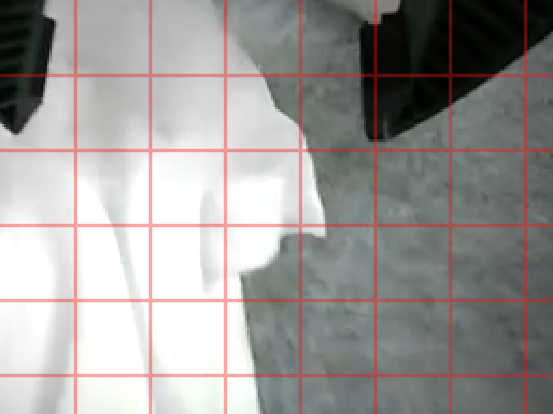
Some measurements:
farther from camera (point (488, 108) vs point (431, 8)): point (488, 108)
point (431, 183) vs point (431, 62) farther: point (431, 183)
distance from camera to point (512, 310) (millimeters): 181
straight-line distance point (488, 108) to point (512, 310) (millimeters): 67
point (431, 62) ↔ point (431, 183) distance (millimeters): 99
